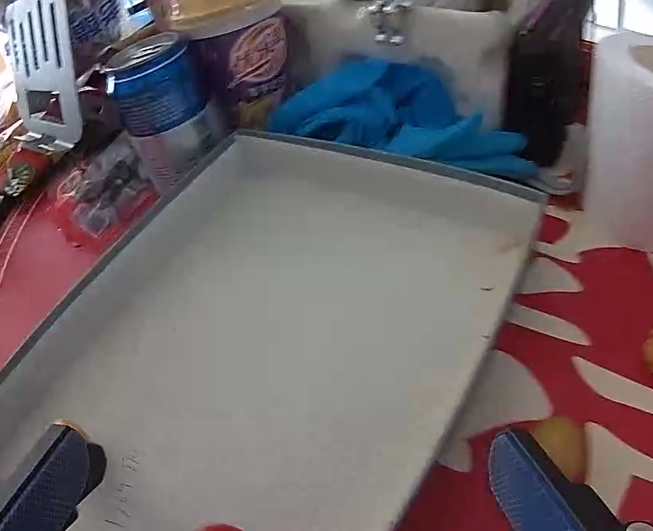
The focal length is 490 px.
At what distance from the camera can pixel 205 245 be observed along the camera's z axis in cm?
27.6

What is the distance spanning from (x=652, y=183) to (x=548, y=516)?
0.604 feet

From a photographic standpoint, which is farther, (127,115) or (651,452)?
(127,115)

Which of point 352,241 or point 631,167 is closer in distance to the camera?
point 631,167

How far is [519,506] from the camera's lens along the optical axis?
8.8 cm

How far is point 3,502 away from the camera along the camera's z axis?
6.4 cm

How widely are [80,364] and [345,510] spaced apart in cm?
16.3

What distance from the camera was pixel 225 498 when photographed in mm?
175

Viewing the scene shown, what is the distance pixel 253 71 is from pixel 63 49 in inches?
5.73

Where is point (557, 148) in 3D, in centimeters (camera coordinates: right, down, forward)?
(13.9, -7.1, 26.4)

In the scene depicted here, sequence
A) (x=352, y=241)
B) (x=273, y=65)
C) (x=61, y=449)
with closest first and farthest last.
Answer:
1. (x=61, y=449)
2. (x=352, y=241)
3. (x=273, y=65)

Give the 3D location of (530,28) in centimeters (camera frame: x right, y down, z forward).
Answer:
(12.0, -13.7, 24.1)

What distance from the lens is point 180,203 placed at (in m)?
0.28

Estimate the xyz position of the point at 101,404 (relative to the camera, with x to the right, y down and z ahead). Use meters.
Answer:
(-0.111, 0.069, 0.216)

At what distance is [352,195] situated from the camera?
0.28 m

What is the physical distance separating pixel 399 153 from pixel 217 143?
0.12 meters

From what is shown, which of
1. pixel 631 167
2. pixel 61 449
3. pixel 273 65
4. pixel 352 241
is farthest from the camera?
pixel 273 65

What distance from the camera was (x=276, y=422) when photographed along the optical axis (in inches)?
7.73

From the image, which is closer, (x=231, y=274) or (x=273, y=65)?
(x=231, y=274)

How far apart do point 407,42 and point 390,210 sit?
0.10 metres

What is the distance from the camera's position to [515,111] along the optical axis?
26.3cm

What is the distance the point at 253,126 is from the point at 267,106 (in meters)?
0.02

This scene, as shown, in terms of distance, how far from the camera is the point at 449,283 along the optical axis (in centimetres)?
22.7
